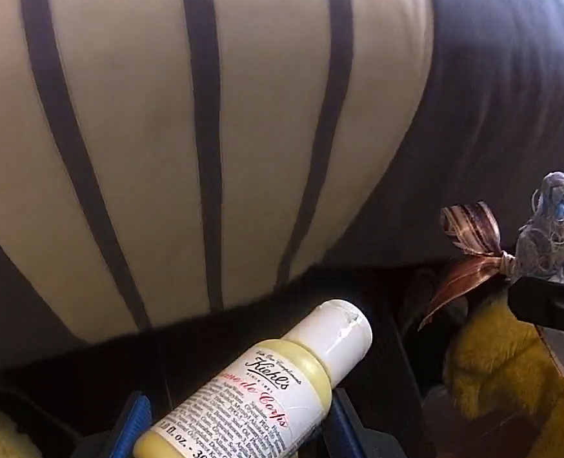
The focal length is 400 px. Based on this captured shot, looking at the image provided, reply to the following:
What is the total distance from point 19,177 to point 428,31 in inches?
6.74

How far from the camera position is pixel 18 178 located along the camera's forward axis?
0.401 ft

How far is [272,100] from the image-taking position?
0.15m

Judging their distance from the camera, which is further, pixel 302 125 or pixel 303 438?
pixel 302 125

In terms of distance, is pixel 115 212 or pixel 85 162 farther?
pixel 115 212

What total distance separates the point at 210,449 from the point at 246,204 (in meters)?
0.13

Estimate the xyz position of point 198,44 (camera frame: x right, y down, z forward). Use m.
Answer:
(-0.026, -0.063, 0.121)

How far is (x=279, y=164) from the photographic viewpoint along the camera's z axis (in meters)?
0.18

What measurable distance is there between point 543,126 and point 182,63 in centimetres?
21.3

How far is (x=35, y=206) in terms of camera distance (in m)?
0.14

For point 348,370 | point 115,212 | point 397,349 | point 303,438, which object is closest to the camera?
point 303,438

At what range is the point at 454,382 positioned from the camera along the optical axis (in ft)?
1.28

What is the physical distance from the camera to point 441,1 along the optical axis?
5.62 inches

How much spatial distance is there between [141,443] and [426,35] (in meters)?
0.18

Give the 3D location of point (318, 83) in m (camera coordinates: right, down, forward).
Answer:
(0.015, -0.057, 0.147)

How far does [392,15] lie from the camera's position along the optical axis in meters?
0.14

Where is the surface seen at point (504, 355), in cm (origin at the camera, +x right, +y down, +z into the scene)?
(22.3, 11.3, 33.3)

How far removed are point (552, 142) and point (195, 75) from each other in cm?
23.2

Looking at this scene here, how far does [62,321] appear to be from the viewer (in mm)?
209

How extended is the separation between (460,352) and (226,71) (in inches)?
15.04

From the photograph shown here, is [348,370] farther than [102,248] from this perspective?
No

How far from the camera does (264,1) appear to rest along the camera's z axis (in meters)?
0.12

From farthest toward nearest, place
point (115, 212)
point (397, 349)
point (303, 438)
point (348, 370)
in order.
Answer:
1. point (397, 349)
2. point (115, 212)
3. point (348, 370)
4. point (303, 438)
